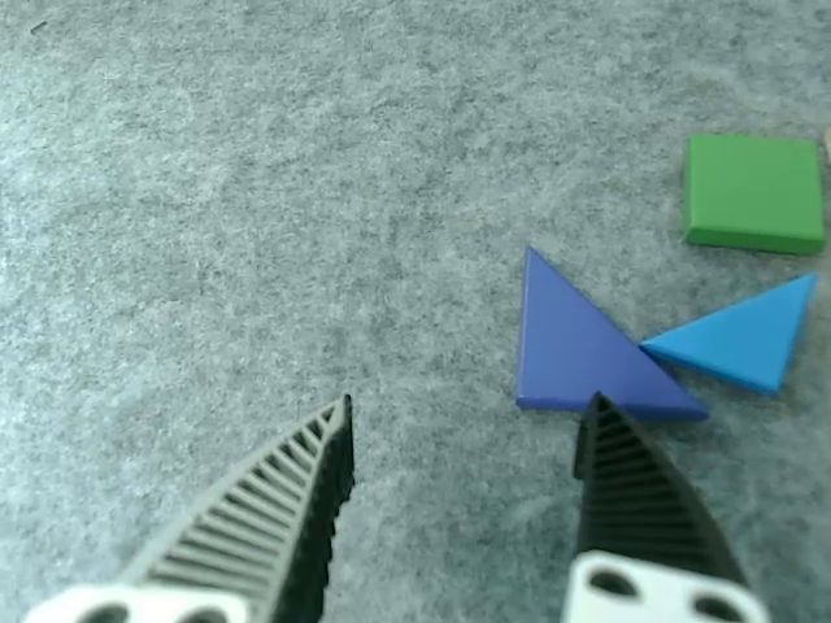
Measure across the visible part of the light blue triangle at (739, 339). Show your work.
Real size: about 2.0 cm
Endpoints: (726, 308), (761, 390)
Size in pixels = sqrt((761 - 726)^2 + (390 - 308)^2) = 89 px
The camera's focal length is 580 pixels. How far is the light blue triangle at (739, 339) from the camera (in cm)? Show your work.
Distance = focal length * real size / size in pixels = 580 * 2.0 / 89 = 13.0 cm
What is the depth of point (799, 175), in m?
0.15
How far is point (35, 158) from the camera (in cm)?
21.5
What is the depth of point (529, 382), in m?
0.14
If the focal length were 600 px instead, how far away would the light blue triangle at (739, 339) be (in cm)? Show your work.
Distance = focal length * real size / size in pixels = 600 * 2.0 / 89 = 13.5 cm
